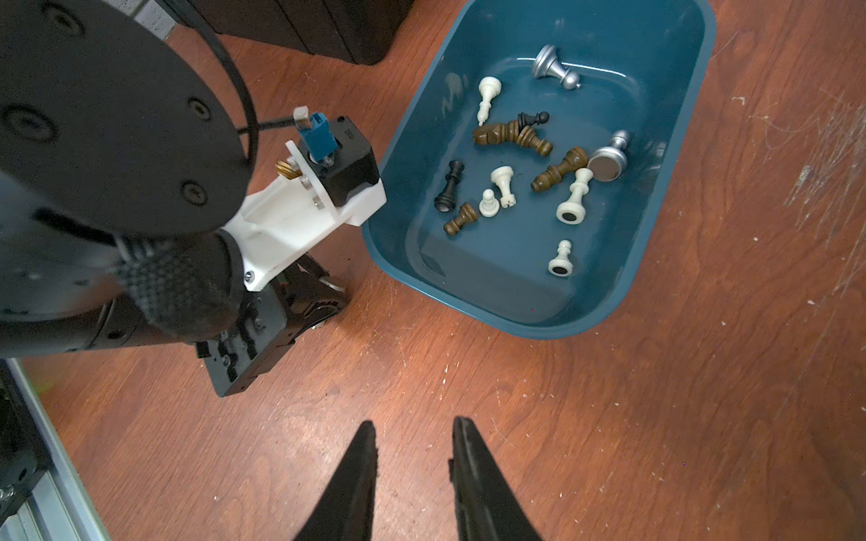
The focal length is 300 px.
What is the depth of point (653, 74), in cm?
23.1
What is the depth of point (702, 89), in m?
0.235
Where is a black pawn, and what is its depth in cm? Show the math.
Pixel: (443, 204)
Opposite edges: (442, 212), (454, 160)
Size in pixels = √((454 − 442)² + (212 − 160)²) = 53 px
Physical size ≈ 4.4 cm
Distance from the camera = focal length × physical size / size in pixels = 300 × 4.4 / 53 = 24.9 cm
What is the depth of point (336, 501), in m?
0.064
